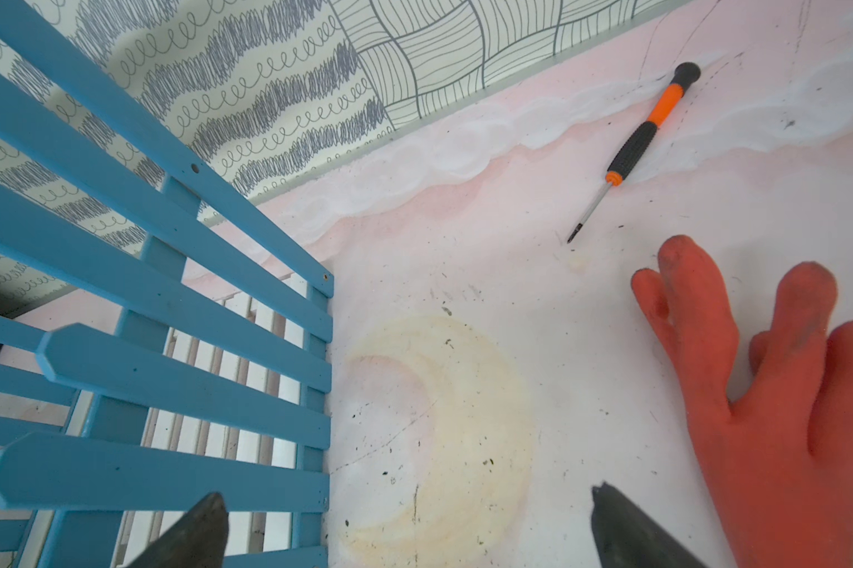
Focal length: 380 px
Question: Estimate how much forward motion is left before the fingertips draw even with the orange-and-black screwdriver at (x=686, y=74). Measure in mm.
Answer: 229

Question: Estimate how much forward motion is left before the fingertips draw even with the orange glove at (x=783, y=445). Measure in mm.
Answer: 47

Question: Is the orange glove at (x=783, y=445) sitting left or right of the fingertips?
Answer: right

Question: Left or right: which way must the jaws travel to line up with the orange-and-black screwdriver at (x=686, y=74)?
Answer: right

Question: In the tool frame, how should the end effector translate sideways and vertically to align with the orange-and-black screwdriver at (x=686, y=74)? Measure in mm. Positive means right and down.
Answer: (189, -102)

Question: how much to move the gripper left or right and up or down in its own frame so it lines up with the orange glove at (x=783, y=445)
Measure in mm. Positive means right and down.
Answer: (149, 27)

